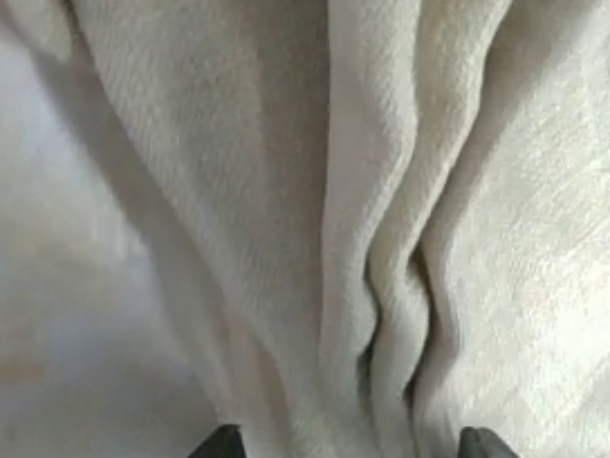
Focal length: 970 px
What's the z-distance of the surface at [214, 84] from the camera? roughly 13.0 cm
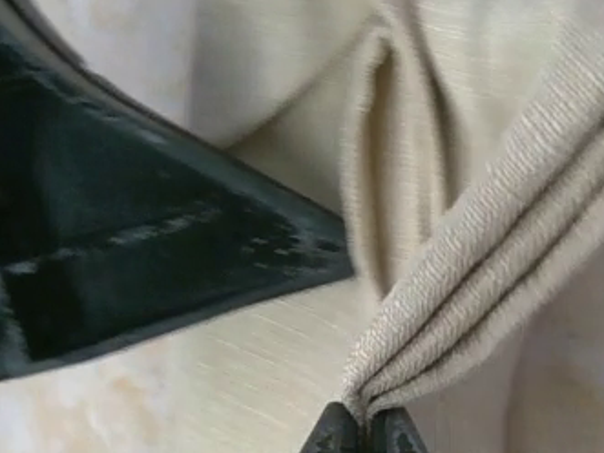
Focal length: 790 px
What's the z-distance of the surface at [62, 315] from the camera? roughly 18.4 cm
